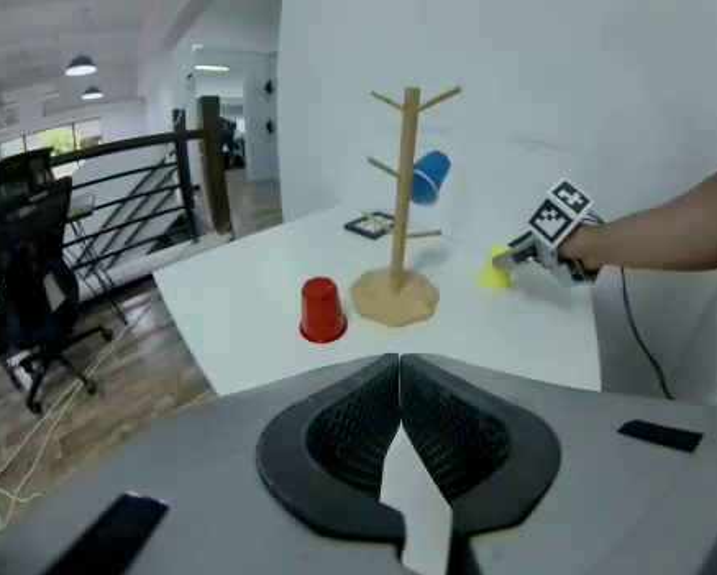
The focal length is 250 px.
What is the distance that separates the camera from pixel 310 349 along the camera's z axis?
0.361 metres

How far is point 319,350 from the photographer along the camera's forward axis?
359 mm

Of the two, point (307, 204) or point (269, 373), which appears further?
point (307, 204)

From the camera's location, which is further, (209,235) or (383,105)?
(209,235)

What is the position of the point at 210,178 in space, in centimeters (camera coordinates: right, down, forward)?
(-123.4, -83.1, 178.1)

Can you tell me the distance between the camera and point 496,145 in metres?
0.450

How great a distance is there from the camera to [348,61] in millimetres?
575

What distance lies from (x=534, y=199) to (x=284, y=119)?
0.979 metres

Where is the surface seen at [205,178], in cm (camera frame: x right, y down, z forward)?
(-129.6, -84.2, 180.1)

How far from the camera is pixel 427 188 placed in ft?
1.135

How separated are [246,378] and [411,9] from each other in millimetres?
867

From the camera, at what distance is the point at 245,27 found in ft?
8.049

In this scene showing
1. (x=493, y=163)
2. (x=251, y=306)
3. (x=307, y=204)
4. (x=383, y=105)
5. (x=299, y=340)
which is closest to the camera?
(x=299, y=340)

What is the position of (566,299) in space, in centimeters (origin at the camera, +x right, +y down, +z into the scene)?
(42.3, 4.5, 41.6)

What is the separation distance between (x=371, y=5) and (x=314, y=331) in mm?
861

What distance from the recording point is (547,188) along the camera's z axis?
422 mm

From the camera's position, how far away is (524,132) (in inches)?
15.55

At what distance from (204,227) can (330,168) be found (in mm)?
2029

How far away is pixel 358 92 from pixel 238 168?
15.428ft

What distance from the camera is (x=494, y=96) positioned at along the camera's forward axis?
0.393 metres

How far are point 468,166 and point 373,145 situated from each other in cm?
30.7

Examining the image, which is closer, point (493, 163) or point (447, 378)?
point (447, 378)

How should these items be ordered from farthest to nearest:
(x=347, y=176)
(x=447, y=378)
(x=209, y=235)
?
1. (x=209, y=235)
2. (x=347, y=176)
3. (x=447, y=378)
